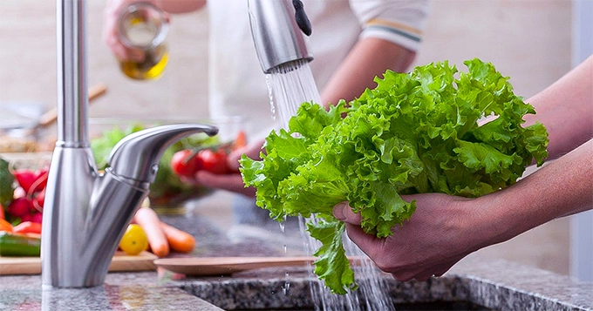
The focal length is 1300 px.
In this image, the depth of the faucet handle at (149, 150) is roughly 145cm.
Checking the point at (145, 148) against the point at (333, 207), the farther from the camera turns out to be the point at (145, 148).
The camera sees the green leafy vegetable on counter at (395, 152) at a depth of 116cm.
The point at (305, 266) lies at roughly 161cm from the camera.
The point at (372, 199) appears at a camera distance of 117cm.
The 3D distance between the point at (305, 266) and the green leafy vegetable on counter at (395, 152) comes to 48cm.
